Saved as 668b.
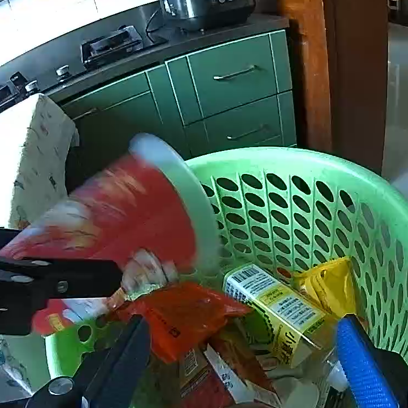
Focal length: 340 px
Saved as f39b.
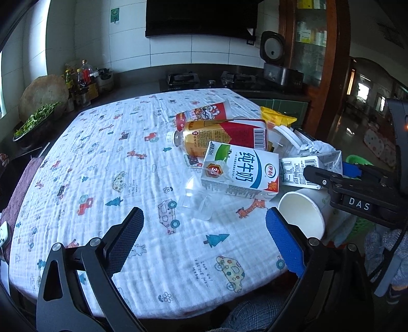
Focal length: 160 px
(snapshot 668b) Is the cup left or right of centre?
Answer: Left
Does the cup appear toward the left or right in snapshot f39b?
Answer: Right
